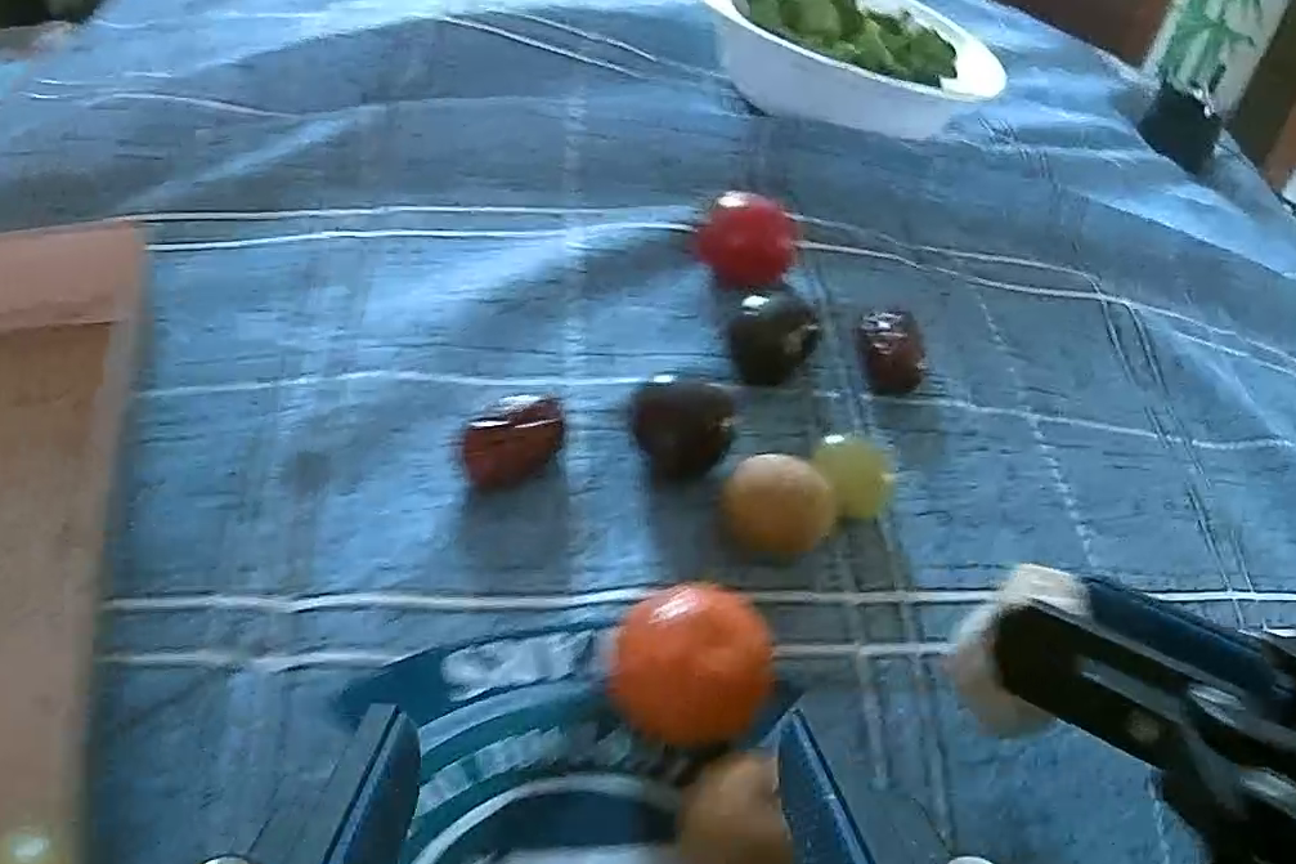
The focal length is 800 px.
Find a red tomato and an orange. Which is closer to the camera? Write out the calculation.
Red tomato: pixel (747, 234), depth ~ 24.2 cm
Orange: pixel (689, 676), depth ~ 15.5 cm
Comparison: 15.5 < 24.2
Closer: orange
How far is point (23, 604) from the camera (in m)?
0.16
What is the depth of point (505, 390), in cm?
22.2
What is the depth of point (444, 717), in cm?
16.8
